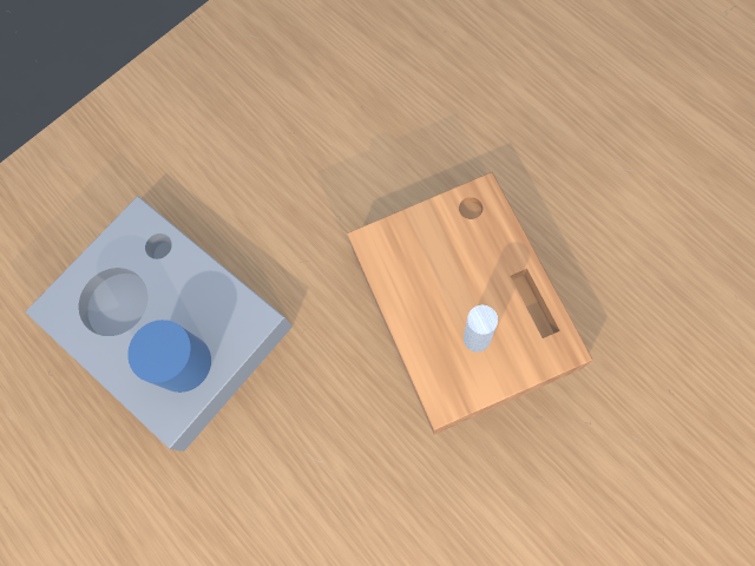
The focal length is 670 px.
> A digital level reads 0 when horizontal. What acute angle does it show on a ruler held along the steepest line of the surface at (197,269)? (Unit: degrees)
0
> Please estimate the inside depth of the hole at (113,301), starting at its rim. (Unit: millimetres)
8
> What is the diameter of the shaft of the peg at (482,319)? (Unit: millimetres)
11
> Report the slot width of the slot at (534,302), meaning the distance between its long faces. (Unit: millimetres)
8
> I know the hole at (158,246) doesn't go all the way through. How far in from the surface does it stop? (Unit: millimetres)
10
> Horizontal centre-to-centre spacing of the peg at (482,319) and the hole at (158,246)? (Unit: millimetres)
149
